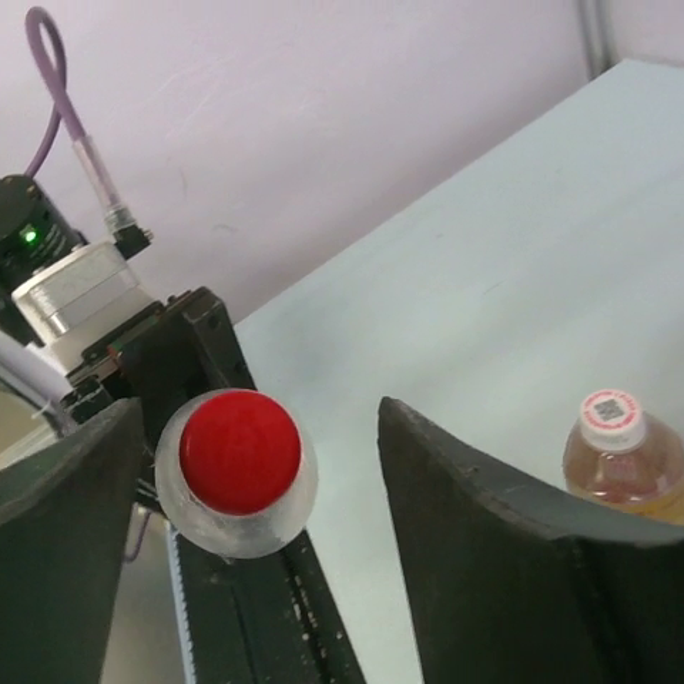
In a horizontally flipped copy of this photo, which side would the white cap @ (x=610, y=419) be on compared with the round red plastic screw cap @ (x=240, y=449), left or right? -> left
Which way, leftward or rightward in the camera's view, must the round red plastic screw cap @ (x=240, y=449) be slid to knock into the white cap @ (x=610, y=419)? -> rightward
